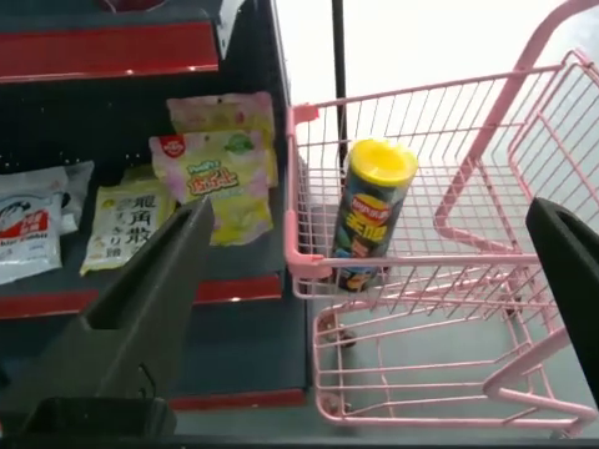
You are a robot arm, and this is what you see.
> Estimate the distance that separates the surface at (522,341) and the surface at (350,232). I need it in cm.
approximately 89.1 centimetres
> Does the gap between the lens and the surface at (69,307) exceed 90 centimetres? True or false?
false
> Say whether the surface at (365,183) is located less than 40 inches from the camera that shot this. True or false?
true
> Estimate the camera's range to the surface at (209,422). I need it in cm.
approximately 101.1 centimetres
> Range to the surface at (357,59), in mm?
approximately 2253 millimetres
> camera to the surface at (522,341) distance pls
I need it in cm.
approximately 107.7 centimetres
